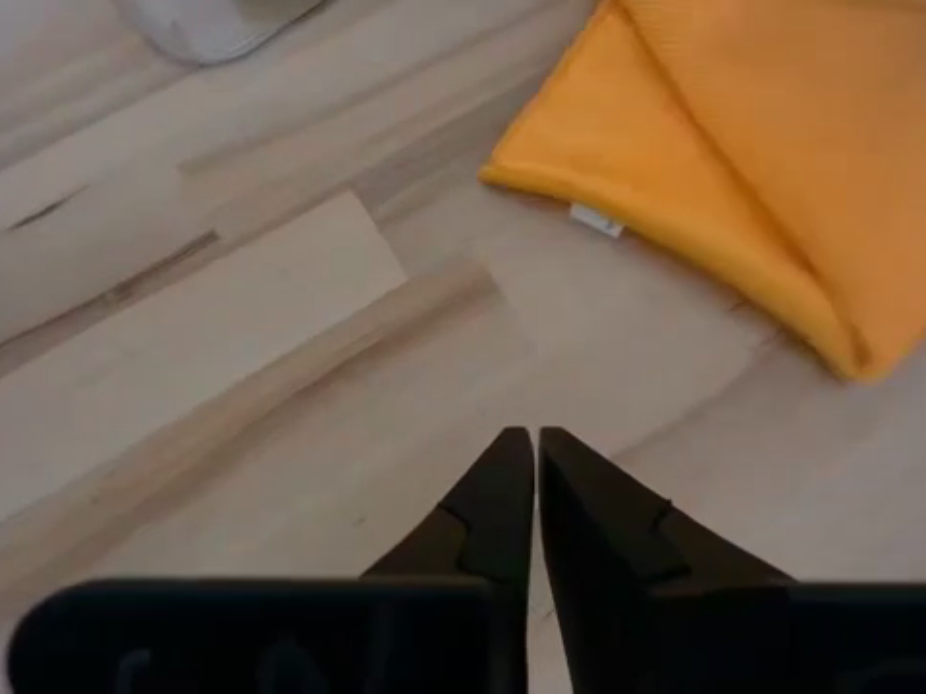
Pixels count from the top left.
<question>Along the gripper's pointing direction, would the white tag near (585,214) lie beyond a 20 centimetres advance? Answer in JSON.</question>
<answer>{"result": false}</answer>
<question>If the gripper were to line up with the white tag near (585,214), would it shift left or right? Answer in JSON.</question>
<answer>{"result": "right"}</answer>
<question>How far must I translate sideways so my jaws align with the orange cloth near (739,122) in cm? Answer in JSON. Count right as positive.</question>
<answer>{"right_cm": 8.5}</answer>
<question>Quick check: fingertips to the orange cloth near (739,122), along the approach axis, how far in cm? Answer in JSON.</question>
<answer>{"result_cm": 15.0}</answer>
